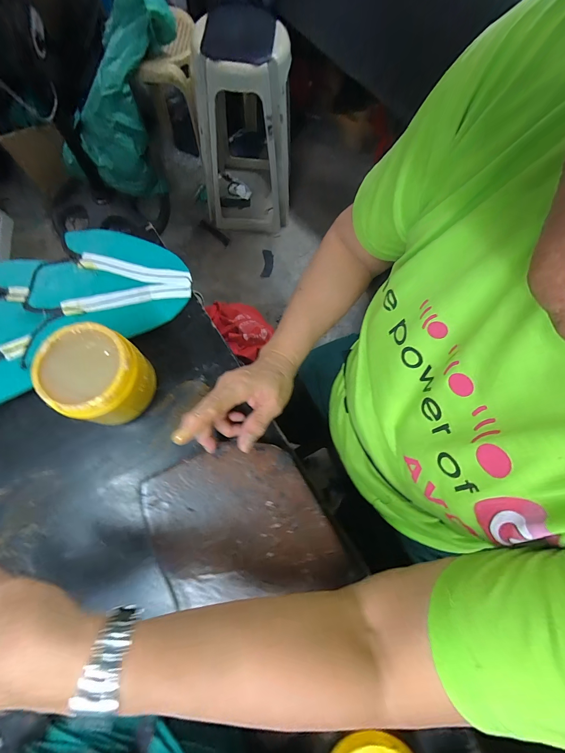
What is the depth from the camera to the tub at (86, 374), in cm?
32.6
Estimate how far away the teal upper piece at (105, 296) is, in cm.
40.6
